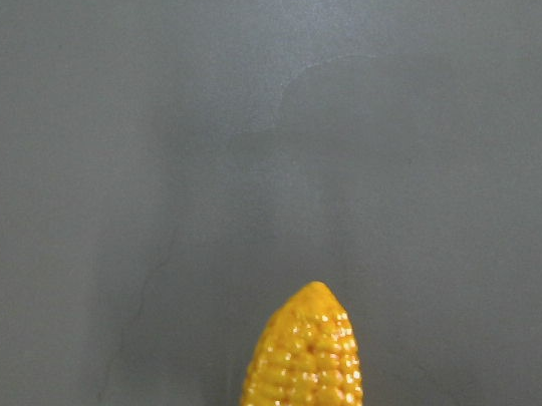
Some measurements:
Seen from the camera, of pixel (46, 304) and pixel (401, 0) the further one is pixel (401, 0).
Pixel (429, 112) sits 20.8 cm from the camera.
The distance from pixel (298, 393) to pixel (401, 0) is 18.5 cm.
Depth-wise, of pixel (298, 393) and pixel (366, 269), the nearer is pixel (298, 393).
From pixel (226, 285) to pixel (16, 211) it is 9.4 cm.
Pixel (226, 285) is at a depth of 18.8 cm.
Going straight from pixel (429, 112) to pixel (366, 269) covers 7.7 cm.
